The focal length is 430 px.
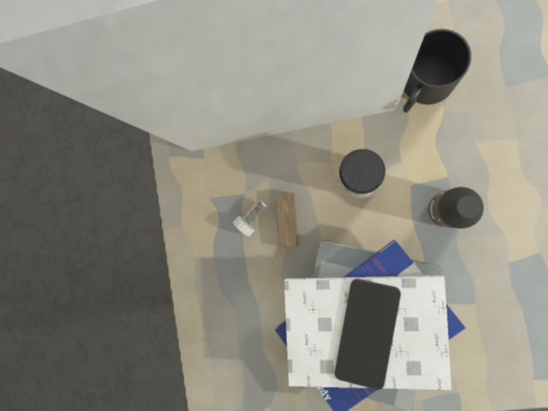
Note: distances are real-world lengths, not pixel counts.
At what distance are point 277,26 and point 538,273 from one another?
58.0 centimetres

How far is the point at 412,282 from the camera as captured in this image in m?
0.63

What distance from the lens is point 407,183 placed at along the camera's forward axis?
2.363ft

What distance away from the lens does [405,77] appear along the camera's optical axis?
565 millimetres

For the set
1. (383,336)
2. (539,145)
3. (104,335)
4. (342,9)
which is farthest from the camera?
(104,335)

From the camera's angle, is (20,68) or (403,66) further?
(403,66)

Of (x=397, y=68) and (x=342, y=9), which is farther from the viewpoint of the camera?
(x=397, y=68)

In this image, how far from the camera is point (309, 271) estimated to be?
0.74m

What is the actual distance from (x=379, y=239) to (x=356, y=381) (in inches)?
9.09

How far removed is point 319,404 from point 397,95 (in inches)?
20.70

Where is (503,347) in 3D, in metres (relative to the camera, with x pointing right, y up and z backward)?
(0.366, -0.227, -0.683)

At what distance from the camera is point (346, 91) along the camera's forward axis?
1.913 feet

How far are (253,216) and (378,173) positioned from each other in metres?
0.23

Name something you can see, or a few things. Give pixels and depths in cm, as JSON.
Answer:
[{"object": "bottle", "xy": [456, 208], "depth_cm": 58.0}, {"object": "can", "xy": [361, 173], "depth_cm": 61.5}, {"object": "phone", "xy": [367, 333], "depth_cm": 62.6}, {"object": "bolt", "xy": [249, 219], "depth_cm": 74.2}]

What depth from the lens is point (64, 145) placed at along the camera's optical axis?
168.3 centimetres

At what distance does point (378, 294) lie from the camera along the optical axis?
24.63 inches

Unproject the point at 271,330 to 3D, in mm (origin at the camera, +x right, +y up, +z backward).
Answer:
(-5, -221, -753)

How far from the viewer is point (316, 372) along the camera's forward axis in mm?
646
